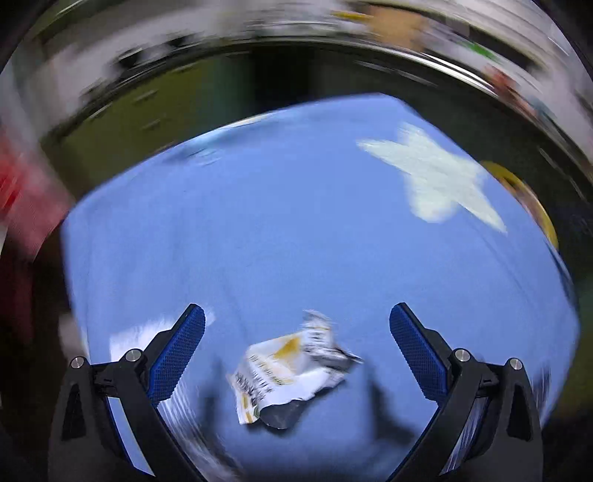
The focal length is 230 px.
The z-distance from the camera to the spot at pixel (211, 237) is 21.4 centimetres.
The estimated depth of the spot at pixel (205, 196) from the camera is 24.8 centimetres.
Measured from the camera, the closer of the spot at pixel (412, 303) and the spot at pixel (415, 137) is the spot at pixel (412, 303).
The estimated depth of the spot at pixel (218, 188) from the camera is 25.3 centimetres.
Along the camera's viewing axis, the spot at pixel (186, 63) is 104.3 centimetres out.
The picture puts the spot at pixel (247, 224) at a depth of 22.2 centimetres.
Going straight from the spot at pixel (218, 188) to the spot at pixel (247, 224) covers 7.1 centimetres.
